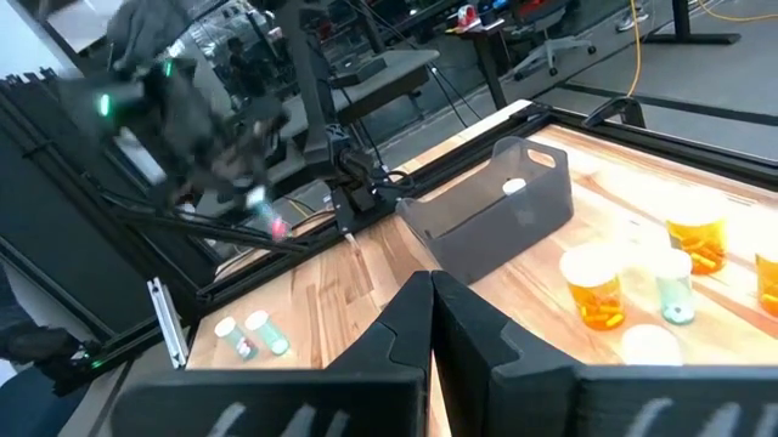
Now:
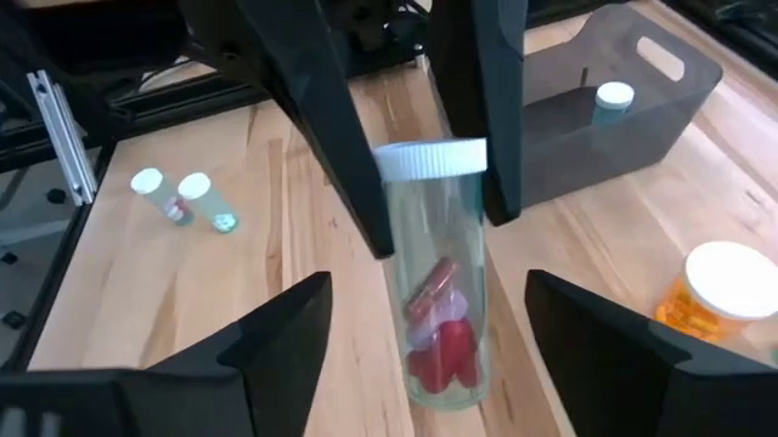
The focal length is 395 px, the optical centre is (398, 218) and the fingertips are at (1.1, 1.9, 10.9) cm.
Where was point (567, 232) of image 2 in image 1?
[515, 283]
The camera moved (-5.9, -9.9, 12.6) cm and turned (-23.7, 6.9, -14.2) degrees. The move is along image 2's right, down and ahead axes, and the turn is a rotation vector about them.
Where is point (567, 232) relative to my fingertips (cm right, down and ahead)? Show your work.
Same point in image 1: (515, 283)
Lens distortion: small
Without the rotation = (515, 283) rotated by (23.7, -6.9, 14.2) degrees = (466, 140)
Parallax in x = 466 - 567 = -101 px
Pixels from centre = 466 - 398 = 68 px
Depth = (focal length · move right - pixels from centre · move ahead) / parallax = (395 · (-5.9) - 68 · 12.6) / (-101) = (-2330.5 - 856.8) / (-101) = -3187.3 / (-101) = 31.6 cm
Right of the camera = (x - centre x) · depth / focal length = (567 - 398) · 31.6 / 395 = 13.5 cm
Down from the camera = (y - centre y) · depth / focal length = (232 - 218) · 31.6 / 395 = 1.1 cm
Offset = (right, down, depth) - fingertips = (13.5, 1.1, 31.6) - (1.1, 1.9, 10.9) = (12.4, -0.8, 20.7) cm
Between the fingers? no
